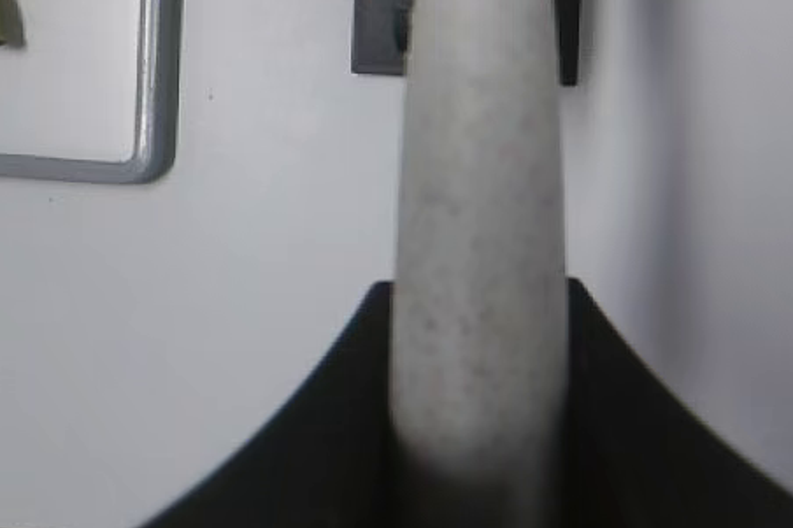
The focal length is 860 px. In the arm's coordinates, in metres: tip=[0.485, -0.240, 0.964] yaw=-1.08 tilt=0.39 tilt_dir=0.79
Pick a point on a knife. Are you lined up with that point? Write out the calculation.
Knife: at (474, 93)
Spot straight below the gripper: (479, 348)
Error right in the picture: about 0.003 m
Error up in the picture: about 0.035 m
Picture right, in the arm's axes = (cos(yaw), sin(yaw)) = (cos(-1.08), sin(-1.08)) = (0.471, -0.882)
Picture up, in the arm's axes = (-sin(yaw), cos(yaw)) = (0.882, 0.471)
Move = error right * picture right + error up * picture up = 0.003 * (0.471, -0.882) + 0.035 * (0.882, 0.471) = (0.032, 0.014) m
New position = tip + move = (0.485, -0.240) + (0.032, 0.014) = (0.517, -0.226) m
Length of the move = sqrt(0.032^2 + 0.014^2) = 0.035 m
Lined up (within 0.02 m)? 0.035 >= 0.02, so no
